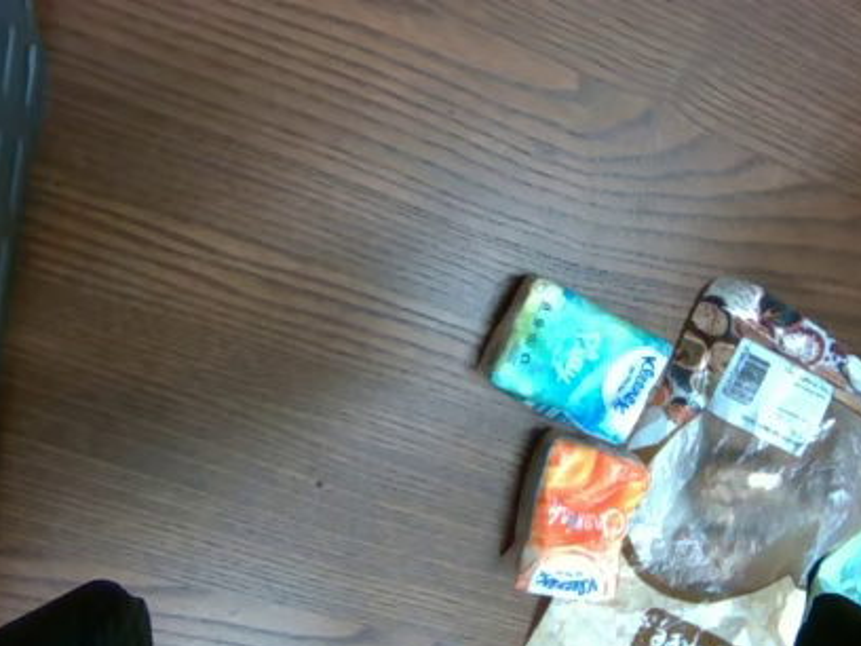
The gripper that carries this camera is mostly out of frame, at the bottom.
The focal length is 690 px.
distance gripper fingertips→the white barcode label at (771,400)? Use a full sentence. The gap between the jaw tips and the white barcode label at (771,400) is about 27.3 cm.
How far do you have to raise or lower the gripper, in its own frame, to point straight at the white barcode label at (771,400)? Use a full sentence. The TCP, moving up or down in the gripper's frame to center on the white barcode label at (771,400), needs to go 7.9 cm down.
